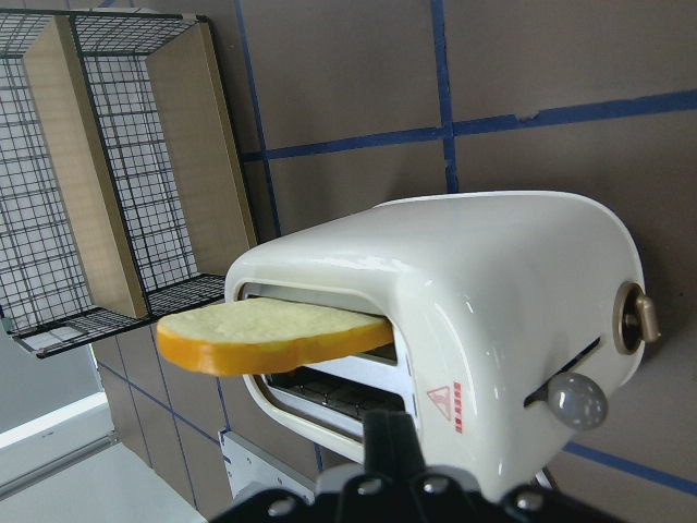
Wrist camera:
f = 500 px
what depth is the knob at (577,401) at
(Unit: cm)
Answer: 20.0
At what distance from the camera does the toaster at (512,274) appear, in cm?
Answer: 22.3
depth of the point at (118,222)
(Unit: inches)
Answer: 19.4
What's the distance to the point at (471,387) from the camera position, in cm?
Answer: 20.8
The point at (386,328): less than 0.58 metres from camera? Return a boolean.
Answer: True
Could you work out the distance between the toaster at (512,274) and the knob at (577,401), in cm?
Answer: 5.8
